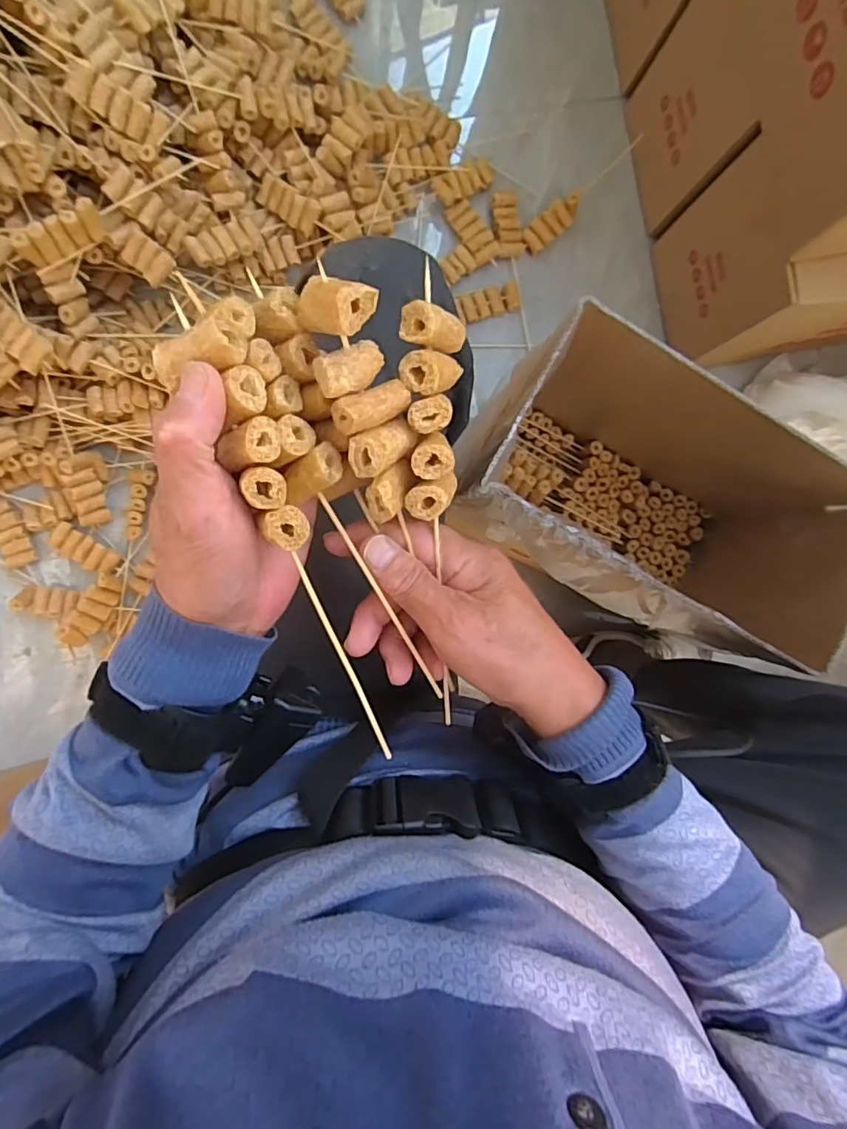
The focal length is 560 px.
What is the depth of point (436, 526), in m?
0.264
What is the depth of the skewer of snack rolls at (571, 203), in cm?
79.9
